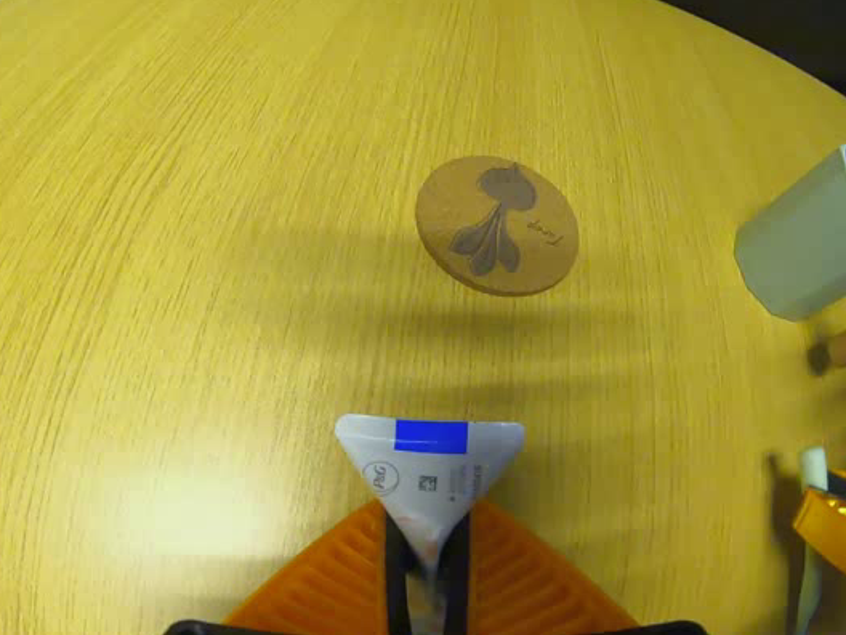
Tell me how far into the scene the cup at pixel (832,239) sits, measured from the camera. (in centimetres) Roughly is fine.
approx. 21 cm

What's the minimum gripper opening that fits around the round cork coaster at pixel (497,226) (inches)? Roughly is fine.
approx. 3 in

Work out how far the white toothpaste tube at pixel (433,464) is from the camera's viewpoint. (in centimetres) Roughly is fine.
approx. 13 cm

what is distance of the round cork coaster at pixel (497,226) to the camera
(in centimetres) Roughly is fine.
approx. 23 cm

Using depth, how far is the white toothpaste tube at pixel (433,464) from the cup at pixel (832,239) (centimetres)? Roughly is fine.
approx. 23 cm

